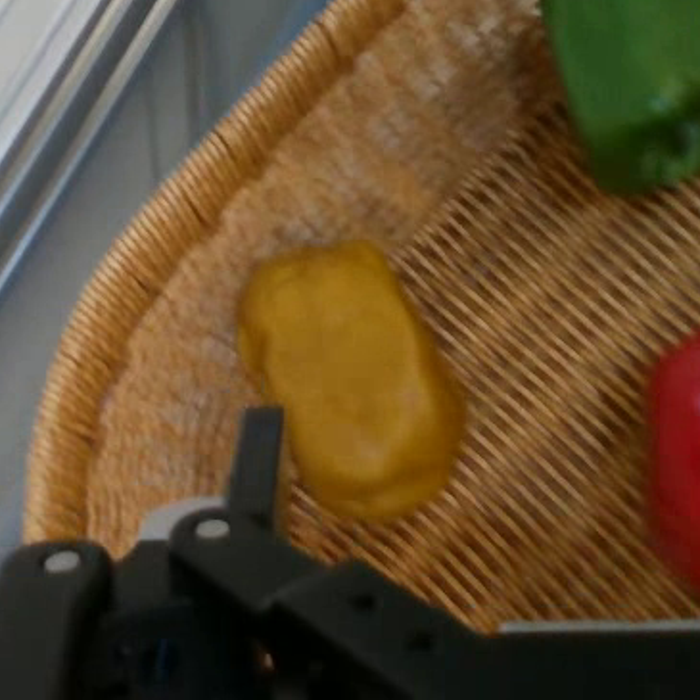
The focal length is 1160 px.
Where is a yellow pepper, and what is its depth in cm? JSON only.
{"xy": [342, 353], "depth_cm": 34.1}
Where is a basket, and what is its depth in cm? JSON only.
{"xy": [409, 125], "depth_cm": 38.9}
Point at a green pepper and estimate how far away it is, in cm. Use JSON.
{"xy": [674, 48], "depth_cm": 32.4}
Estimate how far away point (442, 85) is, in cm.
38.9
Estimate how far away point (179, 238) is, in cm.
35.9
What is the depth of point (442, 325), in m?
0.39
